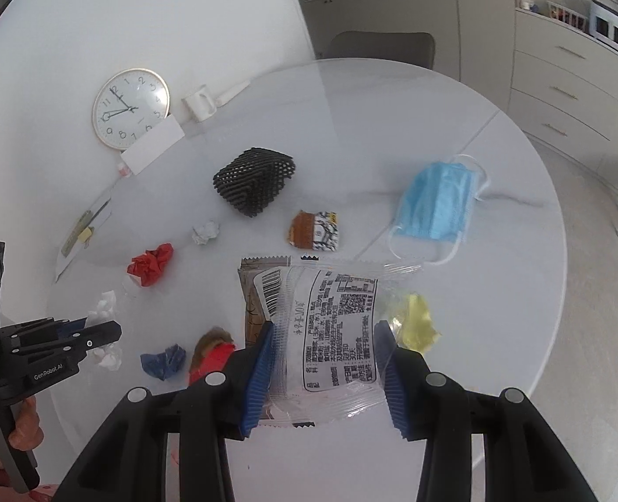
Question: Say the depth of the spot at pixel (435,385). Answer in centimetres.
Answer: 6.9 cm.

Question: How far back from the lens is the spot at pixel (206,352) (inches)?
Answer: 10.3 in.

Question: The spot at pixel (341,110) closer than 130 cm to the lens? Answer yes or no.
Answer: Yes.

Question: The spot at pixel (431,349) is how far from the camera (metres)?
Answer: 0.225 m.

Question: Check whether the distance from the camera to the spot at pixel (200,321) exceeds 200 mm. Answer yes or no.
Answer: Yes.

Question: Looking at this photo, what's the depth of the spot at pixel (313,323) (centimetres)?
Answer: 11.0 cm.

